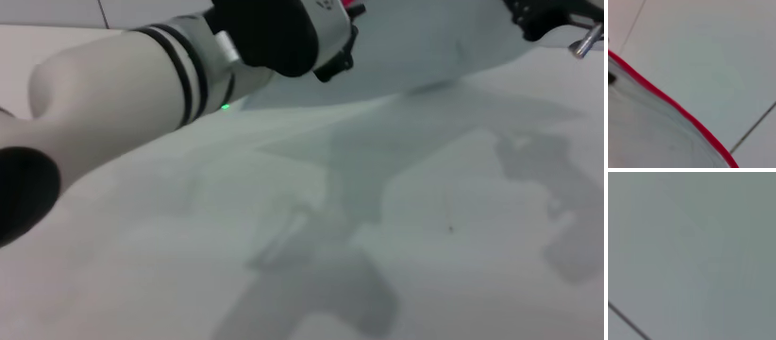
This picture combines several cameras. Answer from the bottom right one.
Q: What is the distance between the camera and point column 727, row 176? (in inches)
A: 18.4 inches
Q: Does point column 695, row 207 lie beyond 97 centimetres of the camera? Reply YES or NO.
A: NO
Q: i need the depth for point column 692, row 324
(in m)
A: 0.429 metres
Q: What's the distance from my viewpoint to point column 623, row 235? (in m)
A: 0.400 metres
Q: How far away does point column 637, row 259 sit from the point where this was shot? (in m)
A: 0.405 metres
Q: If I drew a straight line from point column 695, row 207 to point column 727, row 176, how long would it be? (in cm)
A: 5.1 centimetres
